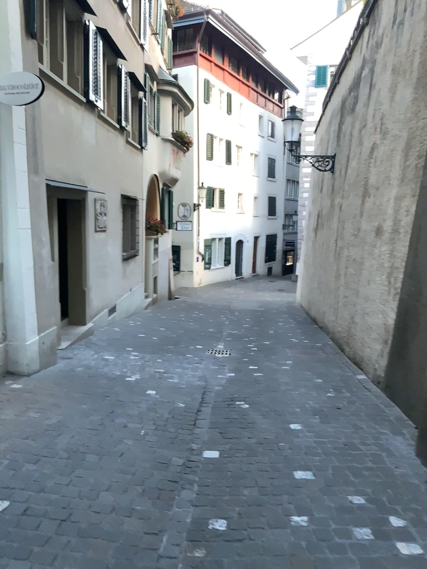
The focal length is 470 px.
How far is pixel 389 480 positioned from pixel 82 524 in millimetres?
1718

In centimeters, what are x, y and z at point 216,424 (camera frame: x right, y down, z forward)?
(2, 113, 367)

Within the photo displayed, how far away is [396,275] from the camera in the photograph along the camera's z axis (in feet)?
14.8

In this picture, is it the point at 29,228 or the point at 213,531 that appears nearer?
the point at 213,531

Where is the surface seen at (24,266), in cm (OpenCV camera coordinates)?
(-186, -11, 470)

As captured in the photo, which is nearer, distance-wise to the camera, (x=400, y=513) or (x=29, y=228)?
(x=400, y=513)

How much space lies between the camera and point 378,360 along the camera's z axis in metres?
4.62

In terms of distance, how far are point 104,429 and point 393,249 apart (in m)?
3.15

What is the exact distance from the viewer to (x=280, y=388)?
464 centimetres

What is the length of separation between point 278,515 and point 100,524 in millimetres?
868

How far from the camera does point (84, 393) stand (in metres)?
4.24

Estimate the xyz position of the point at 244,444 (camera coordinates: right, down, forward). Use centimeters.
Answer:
(22, 115, 328)

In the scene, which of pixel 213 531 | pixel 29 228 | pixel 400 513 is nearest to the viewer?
pixel 213 531

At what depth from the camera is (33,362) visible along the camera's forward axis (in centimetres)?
475

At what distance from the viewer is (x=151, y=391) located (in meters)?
4.48

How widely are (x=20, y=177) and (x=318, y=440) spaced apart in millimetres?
3577

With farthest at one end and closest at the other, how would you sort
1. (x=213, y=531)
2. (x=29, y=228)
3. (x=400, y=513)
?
(x=29, y=228), (x=400, y=513), (x=213, y=531)

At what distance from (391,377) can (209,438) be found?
1915mm

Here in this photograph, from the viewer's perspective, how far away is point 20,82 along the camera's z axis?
4.39 meters

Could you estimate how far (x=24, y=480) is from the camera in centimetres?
260

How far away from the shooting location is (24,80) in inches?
175

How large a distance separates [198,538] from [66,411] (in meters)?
1.91
